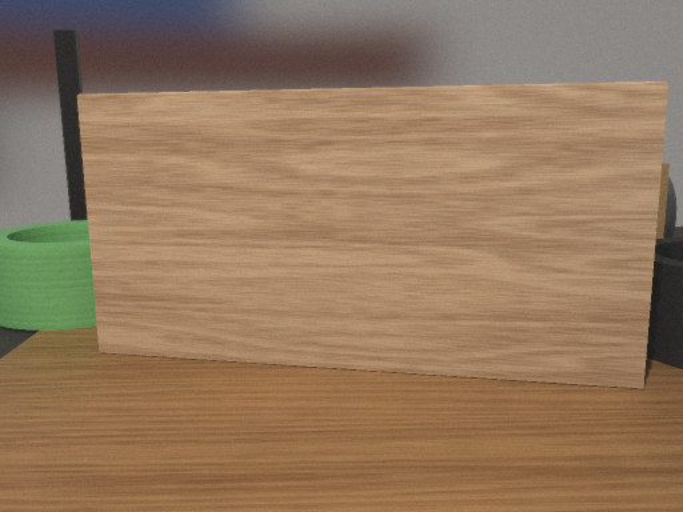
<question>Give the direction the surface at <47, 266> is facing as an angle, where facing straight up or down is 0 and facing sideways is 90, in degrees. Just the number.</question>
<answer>90</answer>
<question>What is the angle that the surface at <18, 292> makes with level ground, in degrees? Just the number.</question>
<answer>90</answer>
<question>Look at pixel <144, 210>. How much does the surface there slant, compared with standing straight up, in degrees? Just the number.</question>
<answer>0</answer>
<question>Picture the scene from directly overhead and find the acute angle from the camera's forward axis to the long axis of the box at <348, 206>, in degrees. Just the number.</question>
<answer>78</answer>
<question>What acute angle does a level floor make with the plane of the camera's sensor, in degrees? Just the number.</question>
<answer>79</answer>
